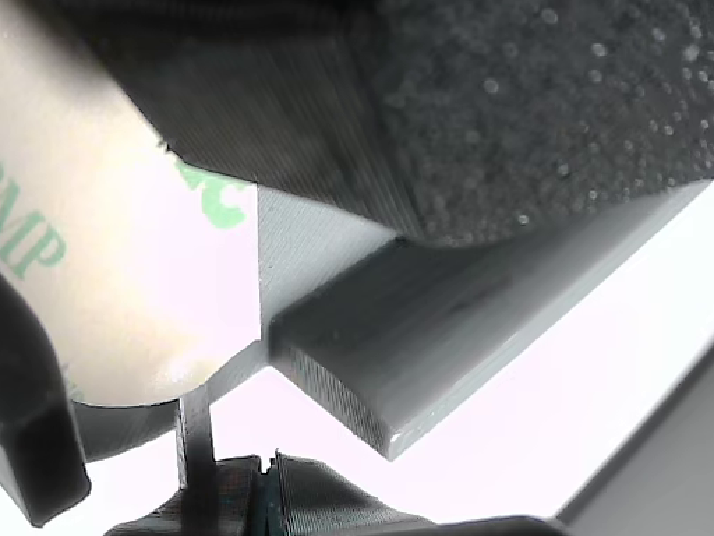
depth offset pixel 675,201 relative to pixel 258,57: 10.1 cm.
